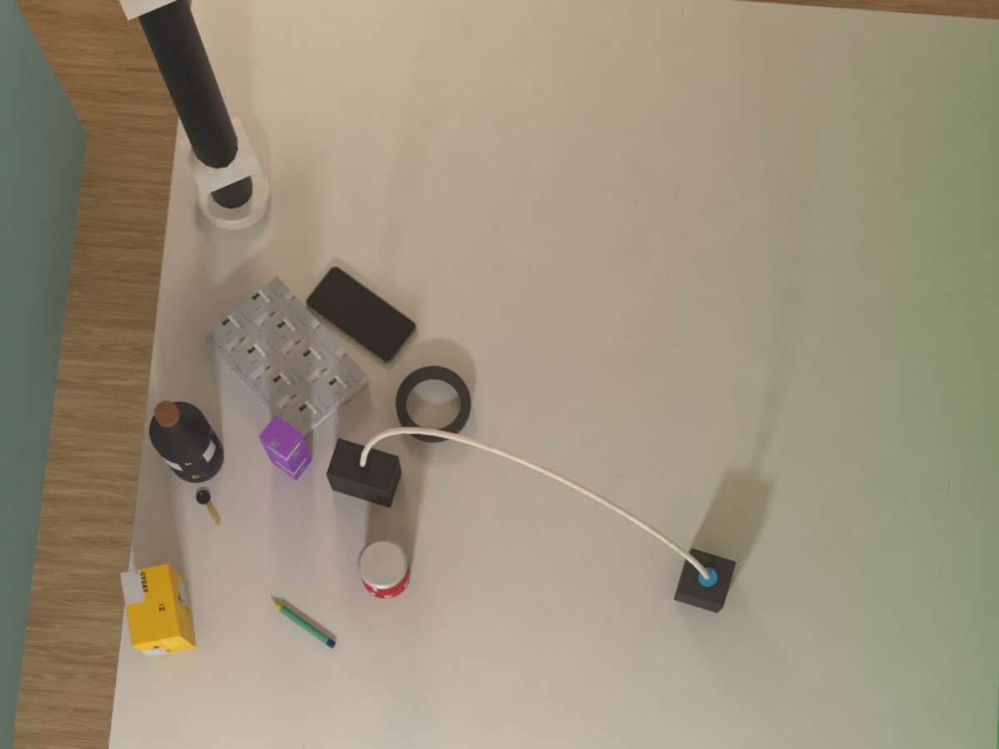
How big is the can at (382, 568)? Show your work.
Real size ≈ 6.4 cm
Edge pixels: (361, 576), (407, 561)
Apparent size = sqrt((407 - 361)^2 + (576 - 561)^2) = 48 px
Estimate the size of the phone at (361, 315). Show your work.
Real size ≈ 15.0 cm
Edge pixels: (318, 283), (403, 345)
Apparent size = sqrt((403 - 318)^2 + (345 - 283)^2) = 105 px
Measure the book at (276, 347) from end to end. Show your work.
Real size ≈ 20.0 cm
Edge pixels: (240, 307), (335, 413)
Apparent size = sqrt((335 - 240)^2 + (413 - 307)^2) = 142 px
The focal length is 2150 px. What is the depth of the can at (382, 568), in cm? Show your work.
Depth = focal length * real size / apparent size = 2150 * 6.4 / 48 = 286.7 cm
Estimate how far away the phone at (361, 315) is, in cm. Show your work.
Depth = focal length * real size / apparent size = 2150 * 15.0 / 105 = 307.1 cm
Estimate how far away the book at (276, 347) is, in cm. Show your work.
Depth = focal length * real size / apparent size = 2150 * 20.0 / 142 = 302.8 cm
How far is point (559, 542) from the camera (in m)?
2.949
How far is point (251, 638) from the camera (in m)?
2.916
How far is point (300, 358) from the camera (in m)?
2.966
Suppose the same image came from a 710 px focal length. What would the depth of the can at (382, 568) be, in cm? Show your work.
Depth = focal length * real size / apparent size = 710 * 6.4 / 48 = 94.7 cm
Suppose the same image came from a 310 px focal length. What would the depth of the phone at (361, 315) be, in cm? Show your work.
Depth = focal length * real size / apparent size = 310 * 15.0 / 105 = 44.3 cm
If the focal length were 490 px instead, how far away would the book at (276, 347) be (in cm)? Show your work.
Depth = focal length * real size / apparent size = 490 * 20.0 / 142 = 69.0 cm
